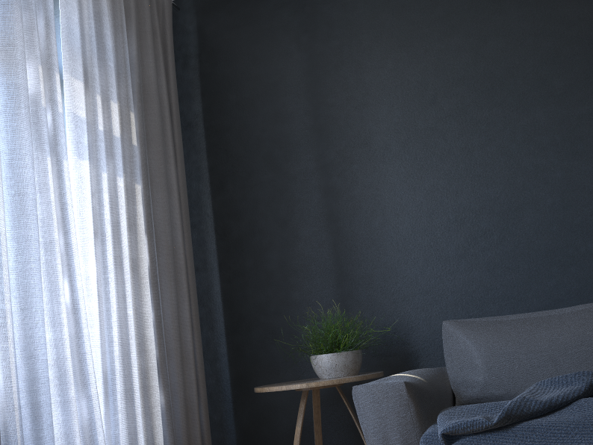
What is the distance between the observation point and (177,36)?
4032mm

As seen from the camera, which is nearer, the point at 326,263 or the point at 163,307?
the point at 163,307

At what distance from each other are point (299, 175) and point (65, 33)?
138cm

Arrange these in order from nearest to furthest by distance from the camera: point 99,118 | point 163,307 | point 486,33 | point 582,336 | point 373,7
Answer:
point 582,336 < point 99,118 < point 163,307 < point 486,33 < point 373,7

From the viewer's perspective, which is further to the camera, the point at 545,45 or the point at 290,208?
the point at 290,208

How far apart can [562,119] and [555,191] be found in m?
0.35

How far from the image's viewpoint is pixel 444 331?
2.93 m

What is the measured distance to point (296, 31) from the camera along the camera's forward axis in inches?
148

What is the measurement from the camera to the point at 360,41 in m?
3.61

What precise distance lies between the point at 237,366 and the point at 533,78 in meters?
2.12

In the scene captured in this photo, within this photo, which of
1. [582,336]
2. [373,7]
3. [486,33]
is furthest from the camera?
[373,7]

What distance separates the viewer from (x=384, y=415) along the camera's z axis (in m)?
2.36

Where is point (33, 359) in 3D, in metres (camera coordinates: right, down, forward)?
(-0.88, 0.46, 2.20)

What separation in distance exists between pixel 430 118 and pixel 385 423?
5.51 ft

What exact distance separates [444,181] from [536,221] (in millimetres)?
485

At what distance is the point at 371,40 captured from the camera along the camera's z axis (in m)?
3.58

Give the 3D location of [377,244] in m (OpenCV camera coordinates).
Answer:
(0.42, 0.11, 3.40)

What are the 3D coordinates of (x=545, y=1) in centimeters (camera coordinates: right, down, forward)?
(123, -109, 329)

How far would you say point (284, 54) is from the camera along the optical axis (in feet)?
12.3

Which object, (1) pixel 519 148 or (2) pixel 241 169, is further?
(2) pixel 241 169

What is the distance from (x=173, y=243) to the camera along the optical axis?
10.8 feet

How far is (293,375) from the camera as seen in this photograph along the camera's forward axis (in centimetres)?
345

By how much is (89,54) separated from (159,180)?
0.67m
